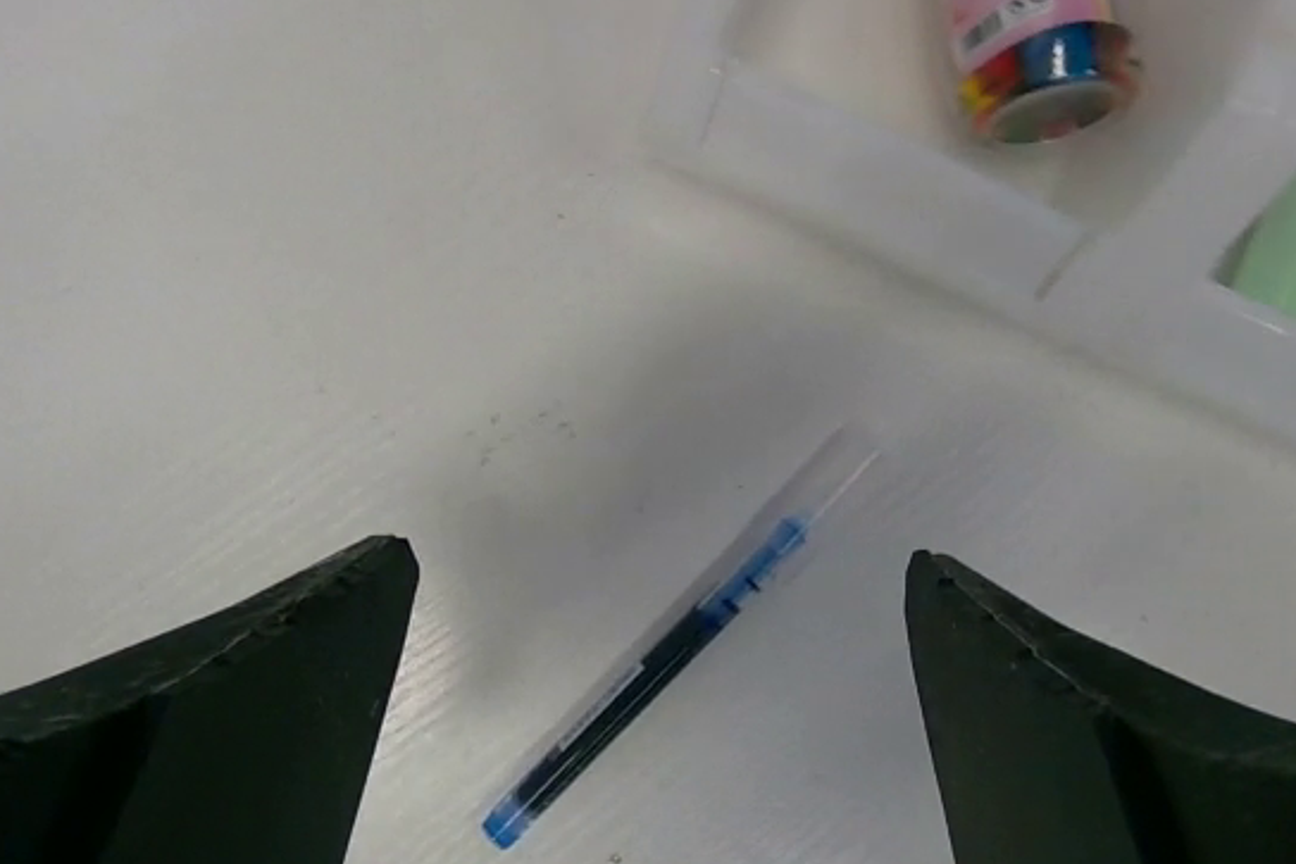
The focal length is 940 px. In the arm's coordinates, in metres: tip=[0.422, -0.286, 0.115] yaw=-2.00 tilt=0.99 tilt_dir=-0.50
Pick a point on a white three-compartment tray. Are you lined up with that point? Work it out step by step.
White three-compartment tray: pixel (799, 98)
Spot straight below the gripper: (632, 566)
Error right in the picture ≈ 0.035 m
Error up in the picture ≈ 0.107 m
Picture right, in the arm's axes = (cos(yaw), sin(yaw)) = (cos(-2.00), sin(-2.00)) = (-0.416, -0.909)
Picture up, in the arm's axes = (-sin(yaw), cos(yaw)) = (0.909, -0.416)
Move = error right × picture right + error up × picture up = 0.035 × (-0.416, -0.909) + 0.107 × (0.909, -0.416) = (0.083, -0.076) m
New position = tip + move = (0.422, -0.286) + (0.083, -0.076) = (0.505, -0.362) m
Distance to move = √(0.083² + (-0.076)²) = 0.113 m
Lined up (within 0.02 m)? 0.113 ≥ 0.02, so no
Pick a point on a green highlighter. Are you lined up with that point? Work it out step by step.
Green highlighter: pixel (1287, 272)
Spot straight below the gripper: (632, 566)
Error right in the picture ≈ 0.172 m
Error up in the picture ≈ 0.079 m
Picture right, in the arm's axes = (cos(yaw), sin(yaw)) = (cos(-2.00), sin(-2.00)) = (-0.416, -0.909)
Picture up, in the arm's axes = (-sin(yaw), cos(yaw)) = (0.909, -0.416)
Move = error right × picture right + error up × picture up = 0.172 × (-0.416, -0.909) + 0.079 × (0.909, -0.416) = (0.000, -0.189) m
New position = tip + move = (0.422, -0.286) + (0.000, -0.189) = (0.422, -0.475) m
Distance to move = √(0.000² + (-0.189)²) = 0.189 m
Lined up (within 0.02 m)? 0.189 ≥ 0.02, so no
